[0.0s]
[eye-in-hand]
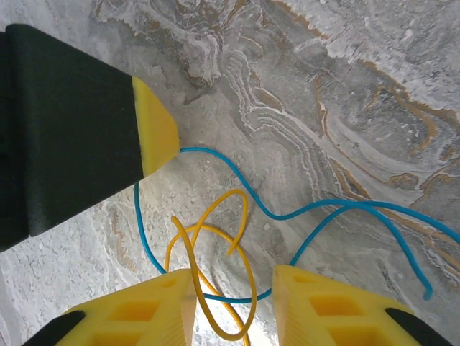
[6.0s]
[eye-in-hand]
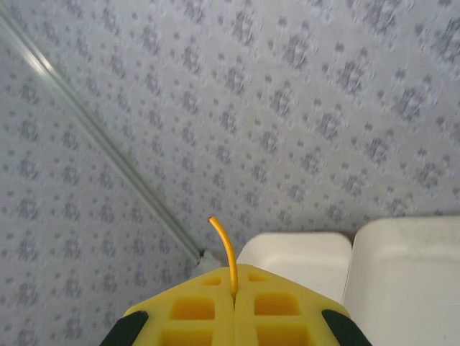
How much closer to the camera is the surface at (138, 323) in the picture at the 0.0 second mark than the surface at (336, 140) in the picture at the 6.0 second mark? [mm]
411 millimeters

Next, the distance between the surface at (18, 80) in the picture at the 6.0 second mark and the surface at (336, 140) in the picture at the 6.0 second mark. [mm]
approx. 688 millimeters

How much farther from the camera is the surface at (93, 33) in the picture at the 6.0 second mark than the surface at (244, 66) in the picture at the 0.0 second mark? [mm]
413 millimeters

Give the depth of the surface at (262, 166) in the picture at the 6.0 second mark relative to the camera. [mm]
approx. 579 millimeters

